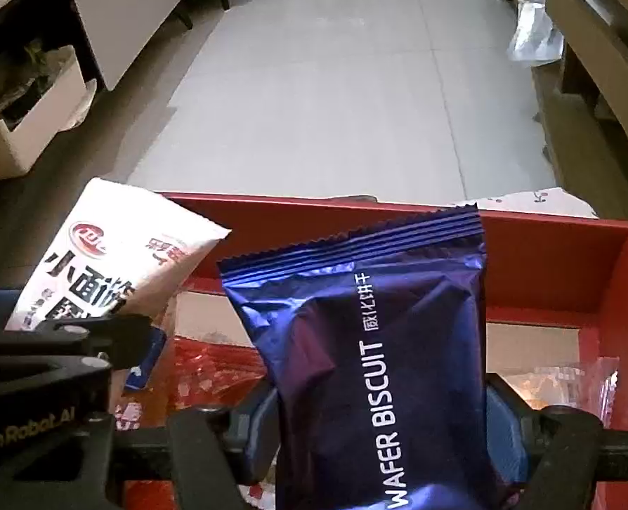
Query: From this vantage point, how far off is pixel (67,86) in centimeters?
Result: 83.4cm
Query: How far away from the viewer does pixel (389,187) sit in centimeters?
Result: 79.3cm
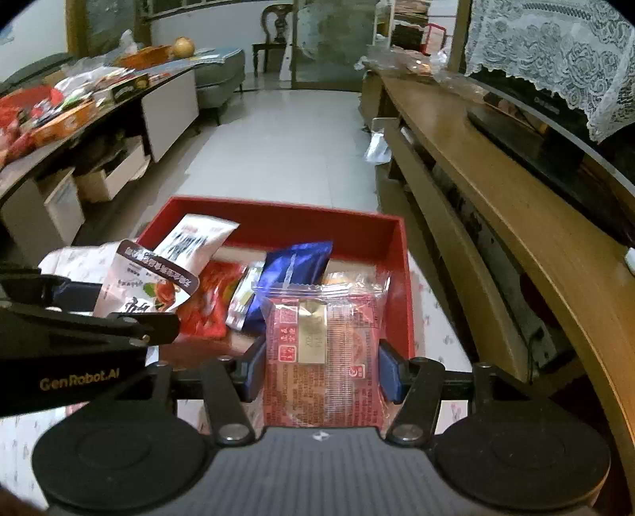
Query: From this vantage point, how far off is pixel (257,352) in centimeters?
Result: 11.5cm
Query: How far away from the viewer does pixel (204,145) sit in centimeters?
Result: 126.2cm
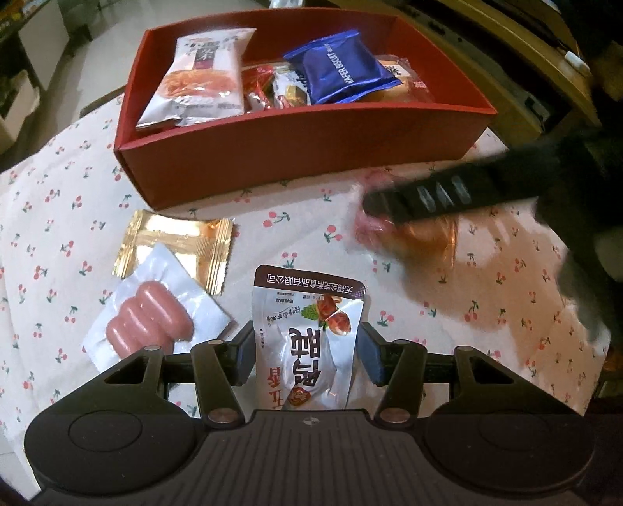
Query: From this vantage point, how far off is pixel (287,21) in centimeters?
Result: 22.5cm
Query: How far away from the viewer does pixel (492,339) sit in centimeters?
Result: 18.6cm
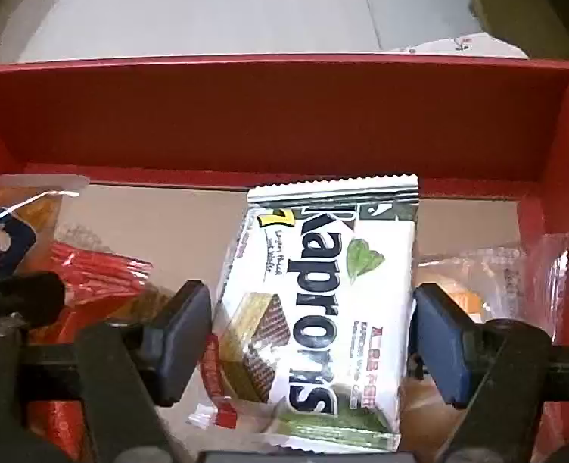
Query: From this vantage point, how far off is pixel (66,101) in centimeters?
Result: 23.6cm
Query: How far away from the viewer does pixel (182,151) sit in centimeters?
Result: 24.9cm
